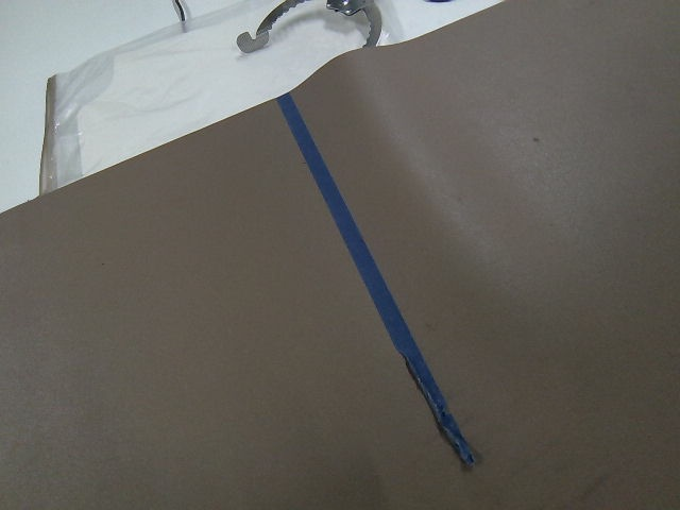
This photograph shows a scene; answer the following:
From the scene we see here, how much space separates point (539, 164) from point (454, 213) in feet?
0.188

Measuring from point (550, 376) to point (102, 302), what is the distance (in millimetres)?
245

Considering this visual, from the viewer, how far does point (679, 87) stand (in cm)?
28.7

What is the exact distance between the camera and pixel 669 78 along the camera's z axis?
292 millimetres

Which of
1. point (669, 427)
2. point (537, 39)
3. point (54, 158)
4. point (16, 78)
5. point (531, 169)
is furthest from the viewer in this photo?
point (16, 78)

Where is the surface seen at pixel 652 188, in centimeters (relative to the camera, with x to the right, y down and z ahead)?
(16.5, -3.7, 26.1)

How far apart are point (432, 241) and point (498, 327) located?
0.058 meters

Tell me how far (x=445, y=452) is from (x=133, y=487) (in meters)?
0.149

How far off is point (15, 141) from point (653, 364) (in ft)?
1.967

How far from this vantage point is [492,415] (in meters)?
0.222

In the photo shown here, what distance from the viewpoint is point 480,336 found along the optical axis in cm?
24.0

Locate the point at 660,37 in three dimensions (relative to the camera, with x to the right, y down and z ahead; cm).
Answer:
(20.0, -13.8, 30.7)

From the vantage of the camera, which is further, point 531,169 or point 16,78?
point 16,78

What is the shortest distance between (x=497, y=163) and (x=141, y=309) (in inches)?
8.68

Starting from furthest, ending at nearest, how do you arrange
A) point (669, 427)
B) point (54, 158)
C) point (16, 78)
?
point (16, 78) > point (54, 158) > point (669, 427)

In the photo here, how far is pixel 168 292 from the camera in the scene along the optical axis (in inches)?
11.18

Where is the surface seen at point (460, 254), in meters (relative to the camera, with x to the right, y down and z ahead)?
(0.063, -0.002, 0.261)

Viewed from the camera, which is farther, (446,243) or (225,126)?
(225,126)

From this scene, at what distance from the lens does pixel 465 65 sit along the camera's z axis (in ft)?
1.066

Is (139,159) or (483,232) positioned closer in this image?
(483,232)

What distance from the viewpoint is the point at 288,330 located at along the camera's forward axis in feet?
0.851

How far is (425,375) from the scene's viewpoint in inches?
9.28

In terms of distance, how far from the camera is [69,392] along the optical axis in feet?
0.873
